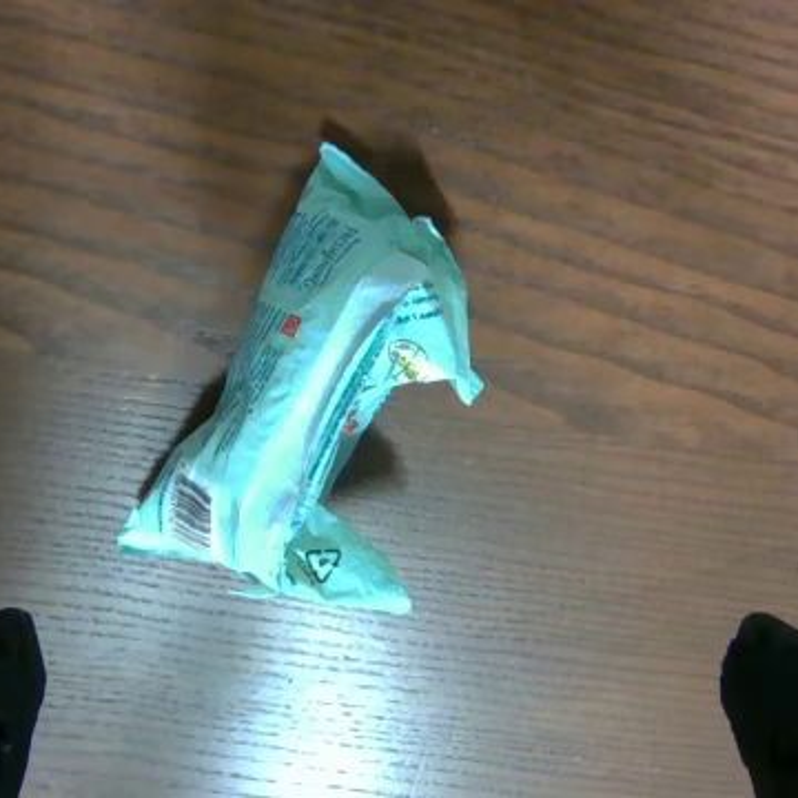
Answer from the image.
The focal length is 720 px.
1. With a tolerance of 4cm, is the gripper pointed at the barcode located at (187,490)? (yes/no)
No.
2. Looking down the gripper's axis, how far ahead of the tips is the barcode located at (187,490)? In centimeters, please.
8.3cm.
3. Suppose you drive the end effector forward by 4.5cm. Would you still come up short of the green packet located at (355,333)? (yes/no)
Yes.
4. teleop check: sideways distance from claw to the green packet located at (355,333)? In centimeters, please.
Left 0.5cm.
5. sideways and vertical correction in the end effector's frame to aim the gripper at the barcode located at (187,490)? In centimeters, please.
Left 4.8cm; down 2.9cm.
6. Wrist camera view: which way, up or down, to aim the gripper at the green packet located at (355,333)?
Up.
